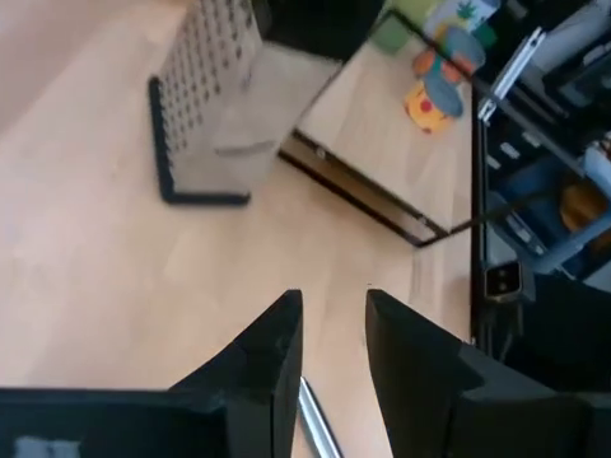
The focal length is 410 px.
Check which of the surface at (546,33) and the surface at (21,113) is farther from the camera. surface at (546,33)
I'd like to know which is nearer the camera: the surface at (176,225) or the surface at (390,290). surface at (176,225)
What distance separates the surface at (414,178) from the camera, in centimetres? Number only. 43.7
Give an estimate of the distance between the surface at (546,33) and the surface at (176,225). In centimetres, please. Number only. 64.8
Give me the depth of the surface at (602,269). In centimetres, please. Number only. 122.6
